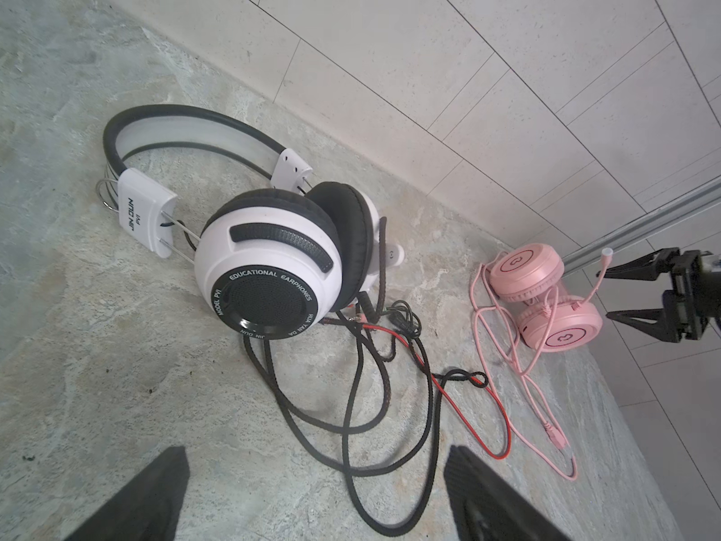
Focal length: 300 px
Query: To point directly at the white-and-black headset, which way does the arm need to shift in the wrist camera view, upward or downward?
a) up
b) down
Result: a
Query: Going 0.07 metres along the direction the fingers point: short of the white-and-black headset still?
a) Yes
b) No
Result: a
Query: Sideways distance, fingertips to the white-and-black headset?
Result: left by 0.014 metres
